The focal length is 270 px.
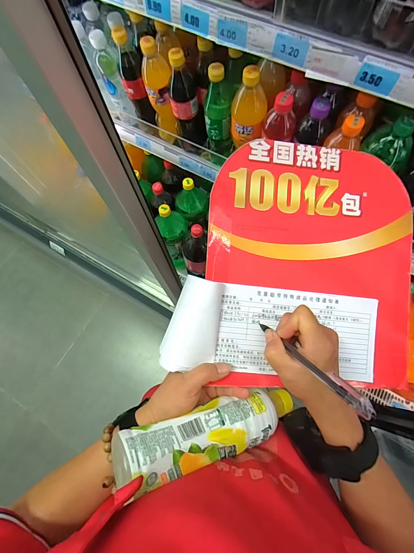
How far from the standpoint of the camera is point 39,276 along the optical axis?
1.481 metres

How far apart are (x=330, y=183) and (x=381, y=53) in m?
0.199

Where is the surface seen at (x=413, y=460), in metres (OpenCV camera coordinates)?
(0.592, 0.525, 0.787)

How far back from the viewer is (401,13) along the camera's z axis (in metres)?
0.326

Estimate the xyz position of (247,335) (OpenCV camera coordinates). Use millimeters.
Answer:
(48, 69, 322)

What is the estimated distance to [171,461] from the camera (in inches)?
10.01

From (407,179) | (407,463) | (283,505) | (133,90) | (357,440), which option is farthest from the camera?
(407,463)

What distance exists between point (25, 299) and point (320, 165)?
156.6cm

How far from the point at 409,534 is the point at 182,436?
0.235 m

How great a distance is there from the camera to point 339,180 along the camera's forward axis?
34.4cm

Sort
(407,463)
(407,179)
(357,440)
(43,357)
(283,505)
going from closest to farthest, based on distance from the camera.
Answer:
(283,505) < (357,440) < (407,179) < (407,463) < (43,357)

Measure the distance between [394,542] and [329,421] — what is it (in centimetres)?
12.4

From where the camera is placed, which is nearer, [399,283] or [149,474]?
[149,474]

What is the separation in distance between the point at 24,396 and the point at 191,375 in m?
1.314

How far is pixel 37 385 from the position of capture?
1.264 m

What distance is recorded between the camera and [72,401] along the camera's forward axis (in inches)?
50.27

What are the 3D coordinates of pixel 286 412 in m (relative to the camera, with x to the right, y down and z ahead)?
(0.099, 0.168, 0.341)

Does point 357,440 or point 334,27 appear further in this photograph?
point 334,27

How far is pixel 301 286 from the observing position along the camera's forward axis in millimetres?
332

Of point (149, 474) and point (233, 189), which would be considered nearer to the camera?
point (149, 474)

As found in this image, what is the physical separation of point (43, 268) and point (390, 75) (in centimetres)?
160.0

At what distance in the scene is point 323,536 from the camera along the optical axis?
20.8 centimetres

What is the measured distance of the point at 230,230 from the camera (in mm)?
324
